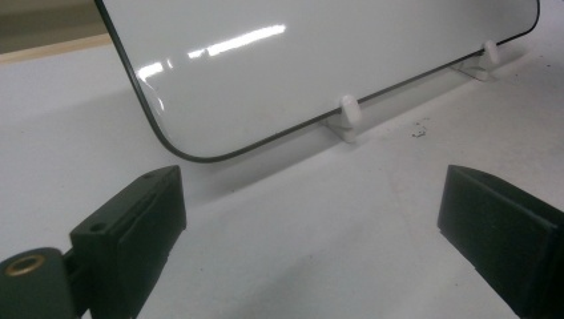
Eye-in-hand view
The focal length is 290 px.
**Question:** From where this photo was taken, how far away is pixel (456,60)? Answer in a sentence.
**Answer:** In this image, the depth of pixel (456,60) is roughly 249 mm.

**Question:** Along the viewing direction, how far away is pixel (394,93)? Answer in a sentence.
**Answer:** Relative to the camera, pixel (394,93) sits at a depth of 261 mm.

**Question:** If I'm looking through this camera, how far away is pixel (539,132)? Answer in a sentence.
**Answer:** Measured from the camera, pixel (539,132) is 224 mm away.

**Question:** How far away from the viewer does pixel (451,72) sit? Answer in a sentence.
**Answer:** The z-distance from the camera to pixel (451,72) is 287 mm.

